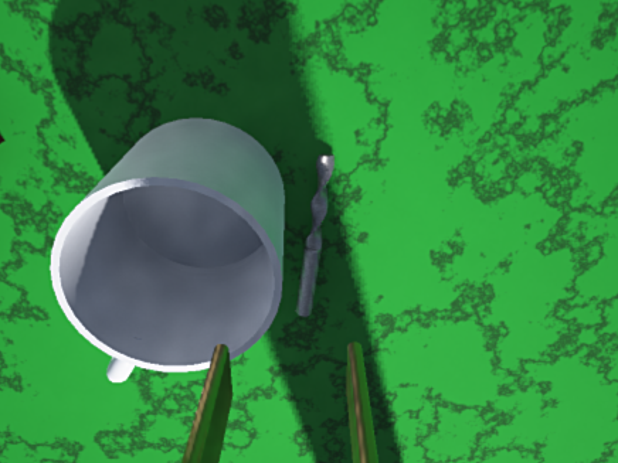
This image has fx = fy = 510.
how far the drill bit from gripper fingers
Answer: 10.2 centimeters
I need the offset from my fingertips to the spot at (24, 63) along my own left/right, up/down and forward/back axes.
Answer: 12.5 centimeters left, 9.4 centimeters up, 9.9 centimeters forward
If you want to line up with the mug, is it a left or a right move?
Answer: Left
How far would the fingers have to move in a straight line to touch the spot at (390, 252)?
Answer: 12.3 centimeters
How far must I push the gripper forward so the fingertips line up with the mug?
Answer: 10.2 centimeters
